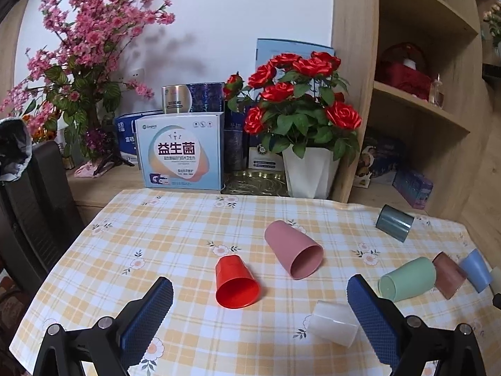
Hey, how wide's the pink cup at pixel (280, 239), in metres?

0.064 m.

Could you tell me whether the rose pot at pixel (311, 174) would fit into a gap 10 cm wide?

No.

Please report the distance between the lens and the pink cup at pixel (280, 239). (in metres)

0.378 m.

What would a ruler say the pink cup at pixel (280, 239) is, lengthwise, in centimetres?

12.2 cm.

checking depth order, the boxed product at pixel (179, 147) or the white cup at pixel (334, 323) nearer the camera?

The white cup.

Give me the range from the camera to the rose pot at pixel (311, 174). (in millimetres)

544 mm.

